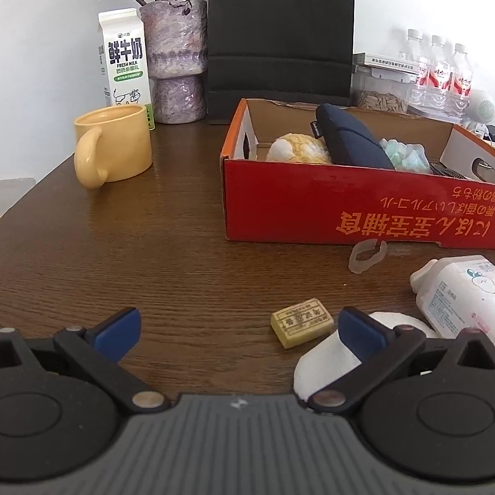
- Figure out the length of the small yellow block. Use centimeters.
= 3.4
